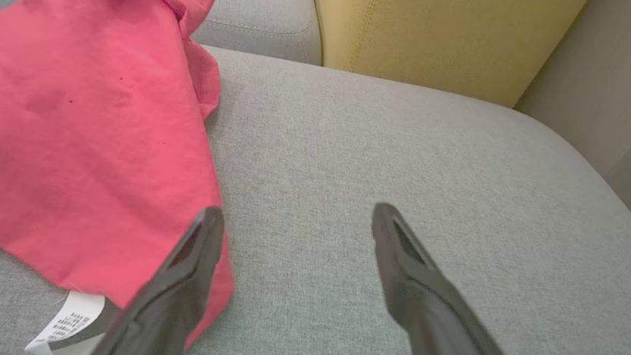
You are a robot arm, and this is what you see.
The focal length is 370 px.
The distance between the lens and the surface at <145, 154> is 20 cm.
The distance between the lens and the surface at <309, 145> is 30 cm.
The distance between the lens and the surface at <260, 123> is 30 cm.
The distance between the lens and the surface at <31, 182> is 18 cm.
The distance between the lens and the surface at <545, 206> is 33 cm.
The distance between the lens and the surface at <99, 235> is 18 cm.
